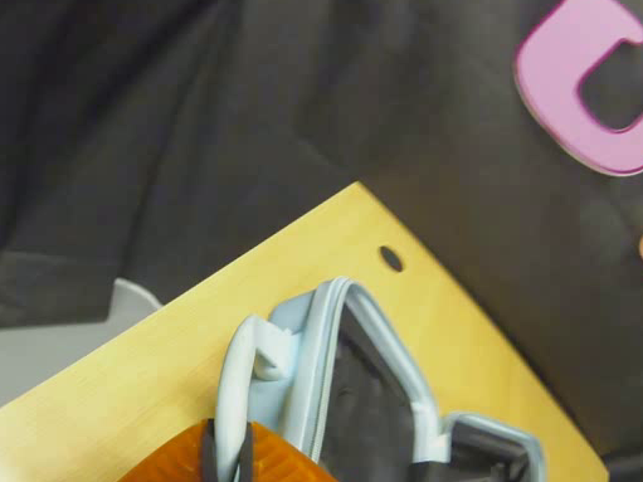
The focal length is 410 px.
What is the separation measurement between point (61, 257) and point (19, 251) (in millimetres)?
102

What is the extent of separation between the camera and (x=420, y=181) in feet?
2.319

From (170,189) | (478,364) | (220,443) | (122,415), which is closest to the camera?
(220,443)

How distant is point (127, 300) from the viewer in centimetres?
101.7

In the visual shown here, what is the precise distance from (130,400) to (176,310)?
0.343 ft

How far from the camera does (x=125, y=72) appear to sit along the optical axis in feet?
1.834

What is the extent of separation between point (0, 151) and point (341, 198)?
577 mm

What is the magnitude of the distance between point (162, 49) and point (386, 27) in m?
0.384

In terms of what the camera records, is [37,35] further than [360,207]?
No

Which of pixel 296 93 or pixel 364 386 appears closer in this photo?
pixel 364 386

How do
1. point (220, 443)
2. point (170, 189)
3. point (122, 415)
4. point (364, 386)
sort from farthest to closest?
point (170, 189)
point (364, 386)
point (122, 415)
point (220, 443)

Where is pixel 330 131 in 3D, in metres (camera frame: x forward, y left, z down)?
(0.735, -0.023, -0.233)

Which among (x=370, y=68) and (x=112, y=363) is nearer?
(x=112, y=363)

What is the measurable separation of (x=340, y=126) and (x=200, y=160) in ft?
1.005

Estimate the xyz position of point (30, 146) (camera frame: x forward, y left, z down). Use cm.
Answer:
(51.9, 46.6, -18.9)

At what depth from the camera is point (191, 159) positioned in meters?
0.806

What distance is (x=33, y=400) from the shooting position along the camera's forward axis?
7.71 inches

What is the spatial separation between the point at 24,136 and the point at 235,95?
39.6 cm

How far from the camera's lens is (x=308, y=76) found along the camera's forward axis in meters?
0.679

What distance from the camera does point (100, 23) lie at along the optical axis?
1.430ft

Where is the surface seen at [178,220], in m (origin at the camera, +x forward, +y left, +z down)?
(0.901, 0.335, -0.057)

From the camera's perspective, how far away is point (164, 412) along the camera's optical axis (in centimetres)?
25.5

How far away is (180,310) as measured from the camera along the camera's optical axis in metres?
0.330
